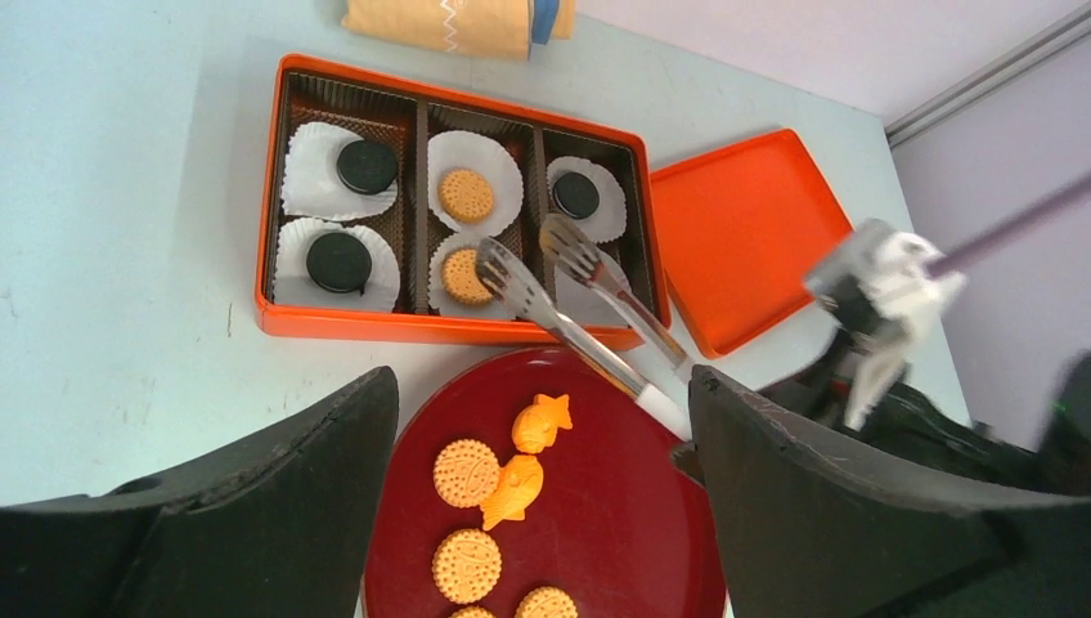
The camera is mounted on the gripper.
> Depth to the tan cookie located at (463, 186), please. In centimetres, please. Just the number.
47.7
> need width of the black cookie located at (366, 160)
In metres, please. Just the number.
0.046
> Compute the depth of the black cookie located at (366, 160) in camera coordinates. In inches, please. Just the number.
17.5
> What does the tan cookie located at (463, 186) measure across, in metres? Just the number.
0.049
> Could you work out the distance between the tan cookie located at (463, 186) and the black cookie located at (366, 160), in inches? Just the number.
3.2
